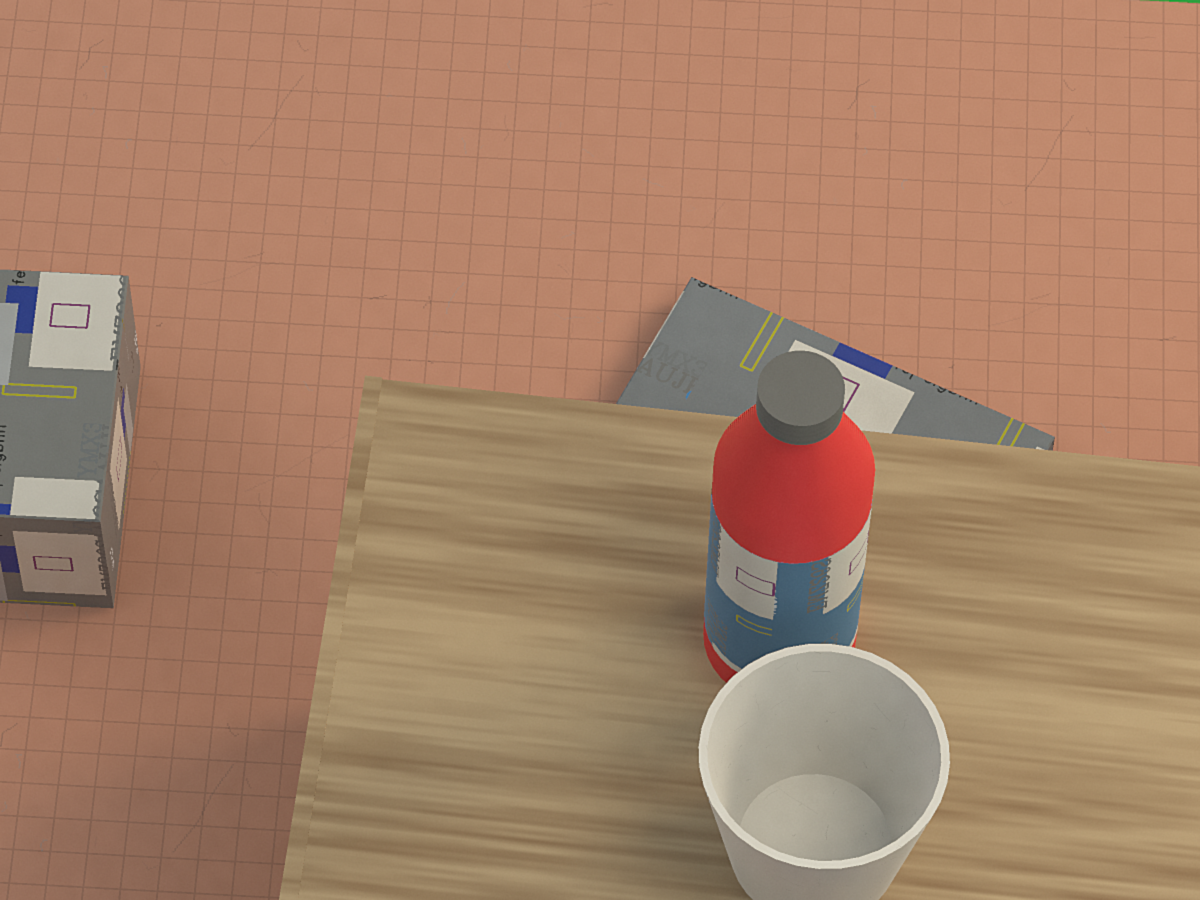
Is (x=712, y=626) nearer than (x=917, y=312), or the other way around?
(x=712, y=626)

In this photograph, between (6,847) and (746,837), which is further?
(6,847)

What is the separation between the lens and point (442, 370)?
7.393 feet

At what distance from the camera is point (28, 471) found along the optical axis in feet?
7.007

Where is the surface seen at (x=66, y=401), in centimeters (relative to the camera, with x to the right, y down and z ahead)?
(-22.6, -2.1, 215.3)

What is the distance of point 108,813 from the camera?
214.3 cm

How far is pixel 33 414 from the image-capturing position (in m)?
2.150

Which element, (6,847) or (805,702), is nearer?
(805,702)

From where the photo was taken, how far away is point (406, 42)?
2341 millimetres

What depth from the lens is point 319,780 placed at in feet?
6.105

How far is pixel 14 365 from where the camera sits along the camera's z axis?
2.162 meters

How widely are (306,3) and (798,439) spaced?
67.8cm

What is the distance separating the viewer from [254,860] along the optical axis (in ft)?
6.998

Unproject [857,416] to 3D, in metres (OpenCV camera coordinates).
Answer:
(0.112, -0.015, 2.218)

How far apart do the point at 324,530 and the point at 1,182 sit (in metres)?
0.234

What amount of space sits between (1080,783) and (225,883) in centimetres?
42.9

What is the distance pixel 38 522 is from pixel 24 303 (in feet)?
0.347
